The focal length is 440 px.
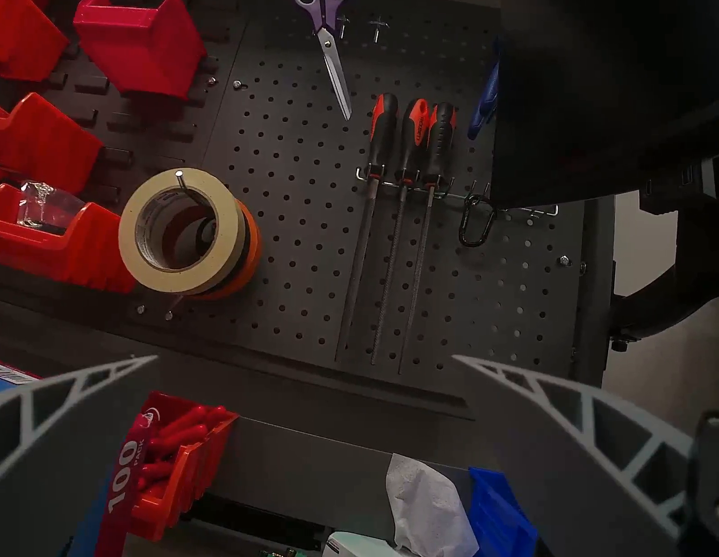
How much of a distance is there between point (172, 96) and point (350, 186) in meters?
0.262

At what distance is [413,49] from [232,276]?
0.374 metres

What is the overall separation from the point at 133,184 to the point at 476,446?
499 mm

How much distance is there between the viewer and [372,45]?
539mm

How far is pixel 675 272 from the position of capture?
1.164ft

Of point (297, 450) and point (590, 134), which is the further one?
point (297, 450)

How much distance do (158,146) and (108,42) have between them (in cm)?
13.6

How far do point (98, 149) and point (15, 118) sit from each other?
15.0cm

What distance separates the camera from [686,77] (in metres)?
0.212

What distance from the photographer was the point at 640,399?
0.587 metres

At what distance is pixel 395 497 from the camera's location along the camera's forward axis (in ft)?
1.357

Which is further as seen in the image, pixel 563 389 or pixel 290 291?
pixel 290 291

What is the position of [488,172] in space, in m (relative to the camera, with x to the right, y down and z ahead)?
(0.151, -0.120, 0.506)

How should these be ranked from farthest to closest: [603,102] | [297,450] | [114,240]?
[297,450] → [114,240] → [603,102]

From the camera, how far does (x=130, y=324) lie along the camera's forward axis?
0.474m

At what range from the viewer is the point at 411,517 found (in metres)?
0.406

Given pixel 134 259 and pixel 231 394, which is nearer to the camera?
pixel 134 259

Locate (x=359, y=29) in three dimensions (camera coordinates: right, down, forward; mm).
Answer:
(6, -326, 543)

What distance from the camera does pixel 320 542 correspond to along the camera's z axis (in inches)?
20.06

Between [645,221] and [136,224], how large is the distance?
0.648 metres

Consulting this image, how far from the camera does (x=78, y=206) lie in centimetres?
40.7

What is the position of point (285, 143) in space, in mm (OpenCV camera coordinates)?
(-86, -163, 514)

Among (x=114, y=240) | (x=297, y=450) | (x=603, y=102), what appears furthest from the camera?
(x=297, y=450)
